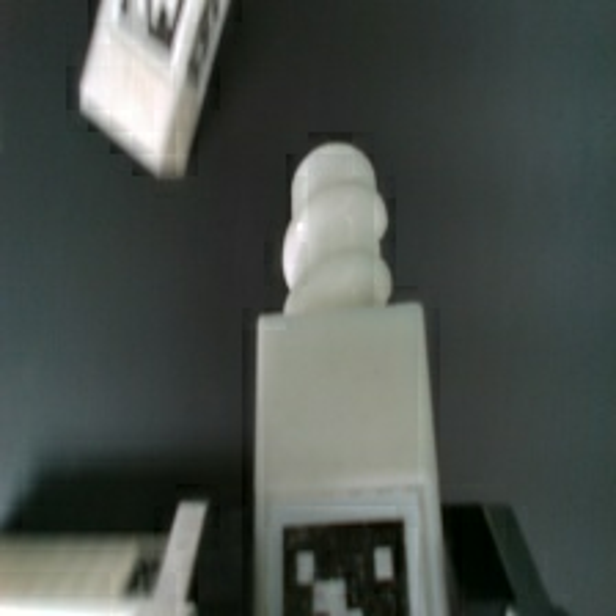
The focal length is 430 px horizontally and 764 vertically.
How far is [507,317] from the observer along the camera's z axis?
18.9 cm

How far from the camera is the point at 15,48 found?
0.175m

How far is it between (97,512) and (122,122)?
0.103 metres

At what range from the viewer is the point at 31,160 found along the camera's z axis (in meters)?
0.179

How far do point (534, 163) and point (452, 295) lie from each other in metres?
0.045

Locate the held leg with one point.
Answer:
(345,386)

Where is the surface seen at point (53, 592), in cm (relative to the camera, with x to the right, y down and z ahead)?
(-10.1, 6.3, 16.9)

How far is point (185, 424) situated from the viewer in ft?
0.627

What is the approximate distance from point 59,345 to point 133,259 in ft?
0.128

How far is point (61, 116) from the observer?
0.178 metres

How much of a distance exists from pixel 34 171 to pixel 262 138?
94 mm

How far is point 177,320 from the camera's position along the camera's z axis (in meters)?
0.186

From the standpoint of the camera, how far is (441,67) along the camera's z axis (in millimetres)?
178

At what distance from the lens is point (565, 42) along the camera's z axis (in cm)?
17.8

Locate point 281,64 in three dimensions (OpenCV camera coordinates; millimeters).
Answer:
(-12, -55, 177)
